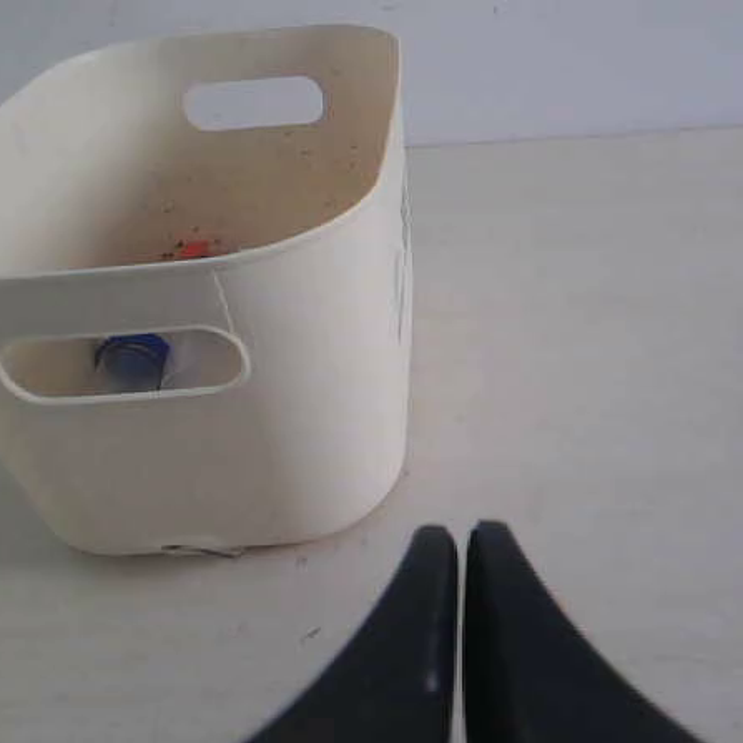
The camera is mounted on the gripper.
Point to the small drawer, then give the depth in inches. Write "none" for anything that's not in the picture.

none

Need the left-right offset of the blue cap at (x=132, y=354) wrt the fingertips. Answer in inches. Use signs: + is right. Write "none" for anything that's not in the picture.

-7

